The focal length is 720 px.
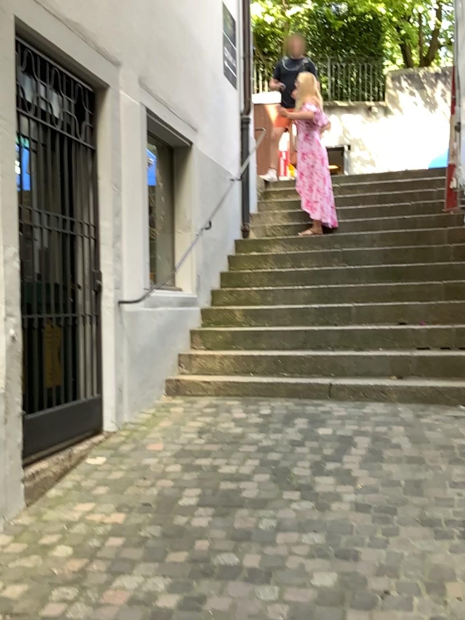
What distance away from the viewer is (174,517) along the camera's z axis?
318 cm

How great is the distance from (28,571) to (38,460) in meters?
0.94

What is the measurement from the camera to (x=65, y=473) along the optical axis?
381 cm

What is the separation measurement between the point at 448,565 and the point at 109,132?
10.3 ft

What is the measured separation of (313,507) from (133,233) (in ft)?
7.80

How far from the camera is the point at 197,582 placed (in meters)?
2.62

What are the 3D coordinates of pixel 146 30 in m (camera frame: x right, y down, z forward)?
(-0.59, -1.92, 4.99)

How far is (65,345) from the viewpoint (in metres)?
4.03

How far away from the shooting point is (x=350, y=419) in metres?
4.39

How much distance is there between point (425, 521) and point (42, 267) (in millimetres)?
2312

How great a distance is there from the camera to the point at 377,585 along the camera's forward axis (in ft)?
8.24

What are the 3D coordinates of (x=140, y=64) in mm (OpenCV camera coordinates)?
(-618, -1650, 4874)

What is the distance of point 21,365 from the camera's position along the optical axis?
3572mm

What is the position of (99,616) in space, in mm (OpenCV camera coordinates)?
(-450, 1039, 2452)

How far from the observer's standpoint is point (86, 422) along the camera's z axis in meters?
4.22

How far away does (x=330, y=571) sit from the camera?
263 centimetres
